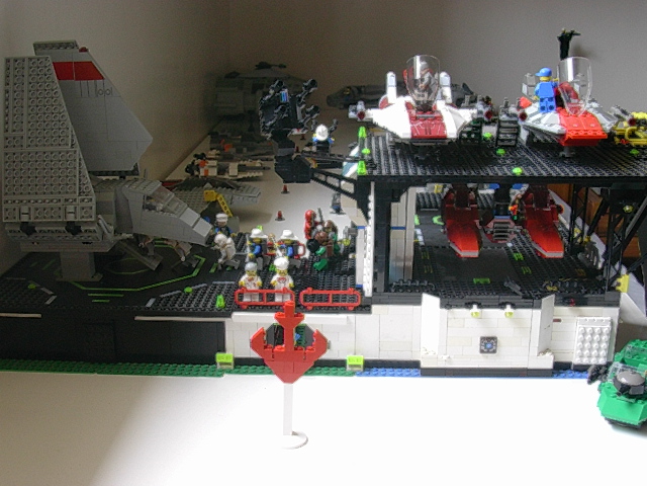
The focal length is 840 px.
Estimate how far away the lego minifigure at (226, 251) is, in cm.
93.6
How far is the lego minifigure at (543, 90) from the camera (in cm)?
81.7
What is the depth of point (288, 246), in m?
0.925
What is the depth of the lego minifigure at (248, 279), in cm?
83.6
